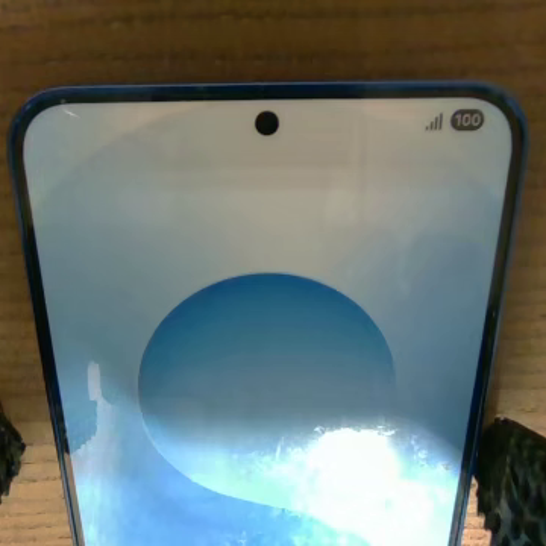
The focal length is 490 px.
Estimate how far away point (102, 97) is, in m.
0.071
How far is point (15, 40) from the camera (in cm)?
7.3
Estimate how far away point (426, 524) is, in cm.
9.5
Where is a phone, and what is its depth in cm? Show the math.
Location: (267, 220)
Endpoints: (35, 314), (498, 314)
Apparent size = 498 - 35 = 463 px
Physical size ≈ 7.7 cm
Depth = focal length · physical size / apparent size = 490 · 7.7 / 463 = 8.1 cm
